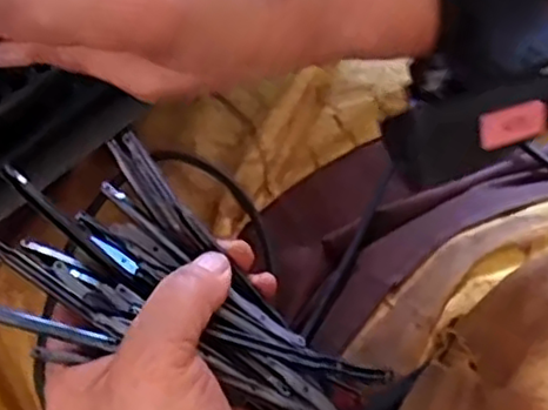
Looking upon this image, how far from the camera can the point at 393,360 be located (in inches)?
11.83

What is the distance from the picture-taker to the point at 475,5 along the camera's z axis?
22.8cm

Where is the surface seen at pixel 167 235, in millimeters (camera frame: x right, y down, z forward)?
(-40, 12, 280)

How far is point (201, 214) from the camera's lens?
0.40 meters

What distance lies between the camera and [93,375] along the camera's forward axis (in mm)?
254

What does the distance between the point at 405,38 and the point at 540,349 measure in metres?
0.11

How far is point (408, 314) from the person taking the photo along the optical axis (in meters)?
0.30

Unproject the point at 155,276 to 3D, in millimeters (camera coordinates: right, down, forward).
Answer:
(-44, 27, 275)

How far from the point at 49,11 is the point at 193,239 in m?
0.11

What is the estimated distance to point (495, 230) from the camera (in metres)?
0.31

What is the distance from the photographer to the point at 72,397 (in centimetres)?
25.3

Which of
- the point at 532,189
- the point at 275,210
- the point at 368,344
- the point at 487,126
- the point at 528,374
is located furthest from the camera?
the point at 275,210

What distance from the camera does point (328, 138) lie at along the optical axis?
1.335ft

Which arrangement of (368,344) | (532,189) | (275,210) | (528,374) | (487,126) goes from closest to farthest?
1. (528,374)
2. (487,126)
3. (368,344)
4. (532,189)
5. (275,210)

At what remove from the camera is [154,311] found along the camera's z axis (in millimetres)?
248

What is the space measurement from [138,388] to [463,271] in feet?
0.47

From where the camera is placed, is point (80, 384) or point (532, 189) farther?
point (532, 189)

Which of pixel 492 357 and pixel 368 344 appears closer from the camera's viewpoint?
pixel 492 357

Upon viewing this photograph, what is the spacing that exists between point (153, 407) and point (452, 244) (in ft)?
0.49

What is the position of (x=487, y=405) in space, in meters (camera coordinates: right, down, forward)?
(0.072, 0.068, 0.251)

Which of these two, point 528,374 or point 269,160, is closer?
point 528,374

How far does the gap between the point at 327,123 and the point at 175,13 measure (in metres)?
0.22

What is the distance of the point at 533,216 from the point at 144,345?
0.18 m
